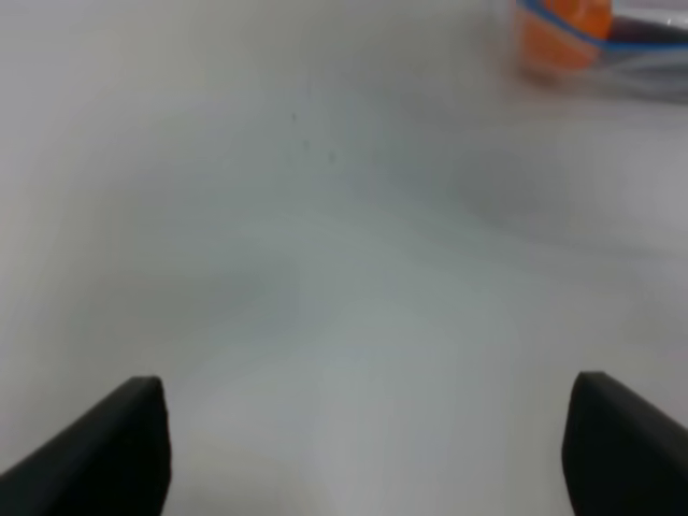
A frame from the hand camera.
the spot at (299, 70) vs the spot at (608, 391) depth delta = 420 mm
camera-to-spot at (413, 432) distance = 367 mm
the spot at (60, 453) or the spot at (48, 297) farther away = the spot at (48, 297)
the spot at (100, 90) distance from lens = 502 mm
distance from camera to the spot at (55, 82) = 505 mm
